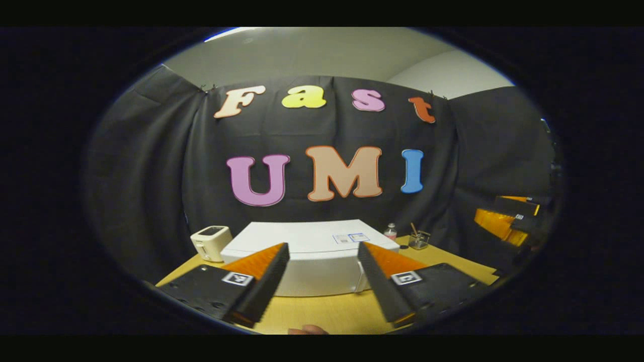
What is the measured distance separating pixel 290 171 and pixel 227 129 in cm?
36.8

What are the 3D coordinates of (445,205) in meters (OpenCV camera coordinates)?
(0.592, 0.115, 0.601)

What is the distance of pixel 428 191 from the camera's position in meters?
0.631

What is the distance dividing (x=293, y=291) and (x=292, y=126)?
62.5 cm

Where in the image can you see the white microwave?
(312,251)

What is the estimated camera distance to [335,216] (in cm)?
64.4

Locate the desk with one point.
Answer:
[327,311]

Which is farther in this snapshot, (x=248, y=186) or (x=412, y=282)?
(x=248, y=186)

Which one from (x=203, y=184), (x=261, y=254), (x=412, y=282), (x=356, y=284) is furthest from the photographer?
(x=203, y=184)

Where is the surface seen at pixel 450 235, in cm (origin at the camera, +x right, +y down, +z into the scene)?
(61.5, 28.0, 55.5)

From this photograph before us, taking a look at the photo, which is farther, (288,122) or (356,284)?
(288,122)

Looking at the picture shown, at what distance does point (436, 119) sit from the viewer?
2.121 ft

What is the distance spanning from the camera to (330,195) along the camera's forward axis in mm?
630

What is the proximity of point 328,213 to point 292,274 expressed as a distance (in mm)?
393

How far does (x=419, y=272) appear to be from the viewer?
0.073 metres

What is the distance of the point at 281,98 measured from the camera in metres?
0.592

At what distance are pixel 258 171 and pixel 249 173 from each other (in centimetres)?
4.0

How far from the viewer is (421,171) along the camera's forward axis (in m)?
0.655

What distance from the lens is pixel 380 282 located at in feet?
0.266
